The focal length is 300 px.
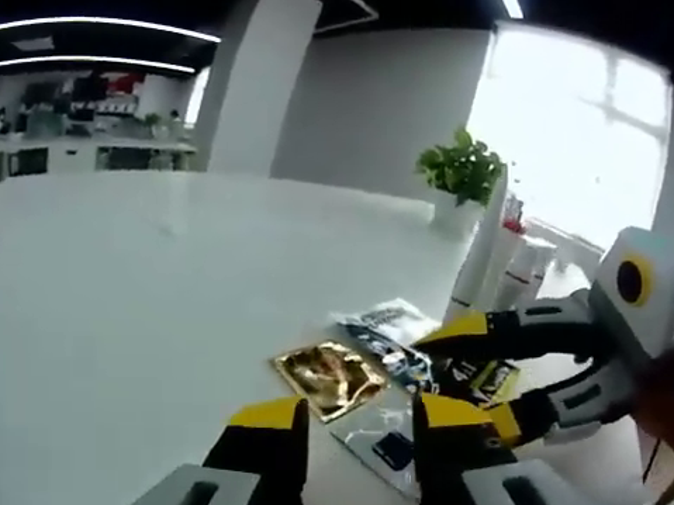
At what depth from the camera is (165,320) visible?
20.5 cm

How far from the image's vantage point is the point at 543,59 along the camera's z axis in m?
1.678

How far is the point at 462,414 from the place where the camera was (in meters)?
0.081

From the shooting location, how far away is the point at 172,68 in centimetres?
442.7

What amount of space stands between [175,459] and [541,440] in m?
0.244

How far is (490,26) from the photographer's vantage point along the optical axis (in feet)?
6.200

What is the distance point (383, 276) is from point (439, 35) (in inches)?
117.35

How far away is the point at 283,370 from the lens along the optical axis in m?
0.193

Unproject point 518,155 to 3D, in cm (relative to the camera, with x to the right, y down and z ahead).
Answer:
(144.7, -80.1, 199.4)

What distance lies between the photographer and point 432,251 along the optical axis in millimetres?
632

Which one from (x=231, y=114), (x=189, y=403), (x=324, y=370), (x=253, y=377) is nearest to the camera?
(x=189, y=403)

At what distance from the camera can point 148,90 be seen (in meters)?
4.322

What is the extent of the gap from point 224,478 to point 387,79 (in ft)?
10.632

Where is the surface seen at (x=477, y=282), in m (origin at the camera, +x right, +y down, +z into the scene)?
(0.145, 0.030, 0.283)

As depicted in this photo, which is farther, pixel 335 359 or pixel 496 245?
pixel 496 245

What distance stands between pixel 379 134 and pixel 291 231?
259.7 cm

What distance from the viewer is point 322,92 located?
323.9cm

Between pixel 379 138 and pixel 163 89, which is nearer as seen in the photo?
pixel 379 138

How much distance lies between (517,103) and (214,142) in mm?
2659

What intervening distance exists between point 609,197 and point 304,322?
2.483 m

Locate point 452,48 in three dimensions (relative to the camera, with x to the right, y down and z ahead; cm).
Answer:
(104.7, -194.8, 218.4)

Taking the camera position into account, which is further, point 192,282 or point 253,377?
point 192,282

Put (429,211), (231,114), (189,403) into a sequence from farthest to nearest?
(231,114)
(429,211)
(189,403)
